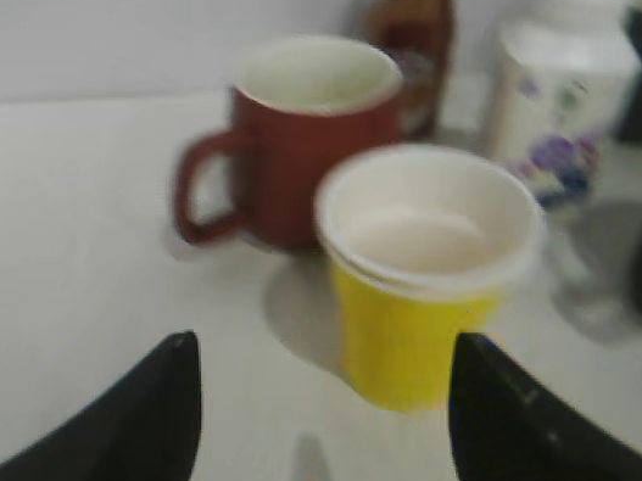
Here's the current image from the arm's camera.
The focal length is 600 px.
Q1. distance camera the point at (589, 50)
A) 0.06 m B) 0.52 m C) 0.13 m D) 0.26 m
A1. D

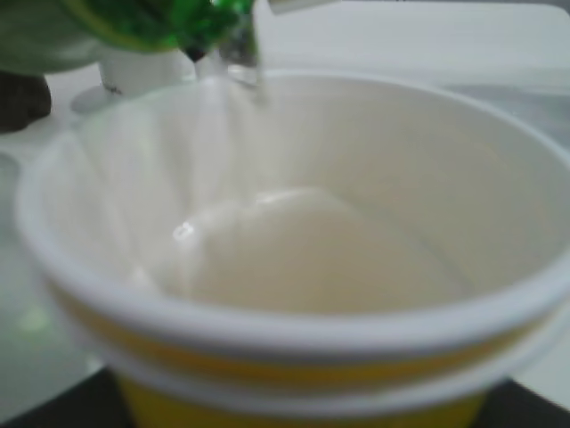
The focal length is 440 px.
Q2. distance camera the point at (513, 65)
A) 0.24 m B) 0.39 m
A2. B

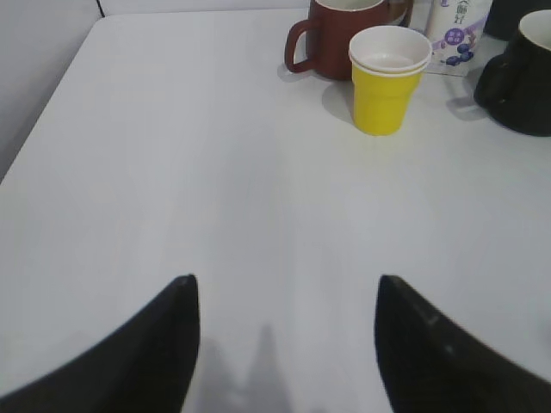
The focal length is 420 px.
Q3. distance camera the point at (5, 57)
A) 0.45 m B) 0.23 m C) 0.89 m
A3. A

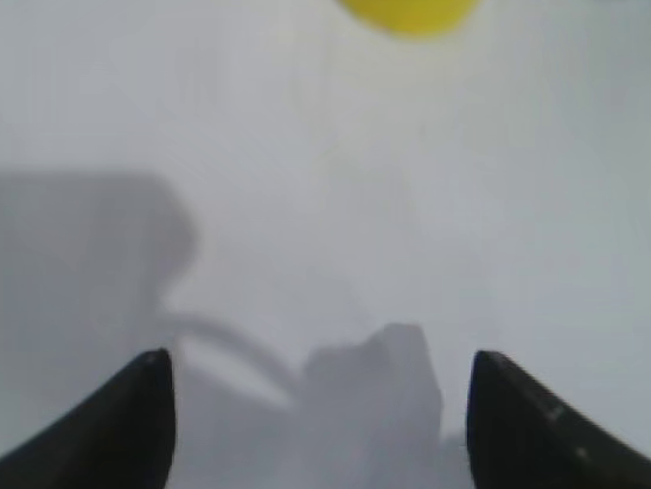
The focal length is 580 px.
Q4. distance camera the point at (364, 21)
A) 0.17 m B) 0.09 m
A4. A

